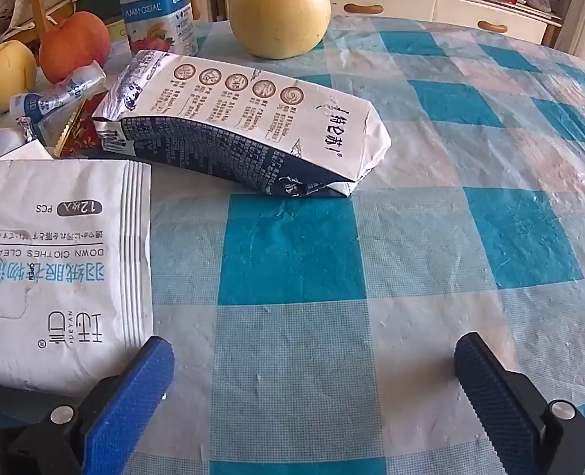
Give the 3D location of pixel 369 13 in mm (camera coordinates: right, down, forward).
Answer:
(272, -840, 1076)

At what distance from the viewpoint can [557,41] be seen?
3.326 feet

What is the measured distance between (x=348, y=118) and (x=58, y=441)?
15.3 centimetres

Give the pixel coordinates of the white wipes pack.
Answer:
[12, 265]

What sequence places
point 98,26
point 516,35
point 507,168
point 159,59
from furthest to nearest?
1. point 516,35
2. point 98,26
3. point 507,168
4. point 159,59

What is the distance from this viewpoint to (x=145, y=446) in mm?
90

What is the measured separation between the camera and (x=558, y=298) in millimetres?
112

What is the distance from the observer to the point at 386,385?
101mm

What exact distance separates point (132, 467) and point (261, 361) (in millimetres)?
59

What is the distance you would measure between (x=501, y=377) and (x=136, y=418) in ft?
0.323

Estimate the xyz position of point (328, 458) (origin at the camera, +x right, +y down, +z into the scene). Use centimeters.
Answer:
(1.0, 6.6, 8.8)

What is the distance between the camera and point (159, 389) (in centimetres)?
9.4

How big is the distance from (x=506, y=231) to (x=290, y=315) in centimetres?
10.2

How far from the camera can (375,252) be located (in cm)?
13.2

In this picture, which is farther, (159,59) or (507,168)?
(507,168)

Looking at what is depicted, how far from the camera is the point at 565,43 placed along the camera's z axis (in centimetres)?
97.6

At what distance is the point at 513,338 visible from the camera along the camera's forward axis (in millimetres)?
105

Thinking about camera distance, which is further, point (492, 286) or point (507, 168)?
point (507, 168)
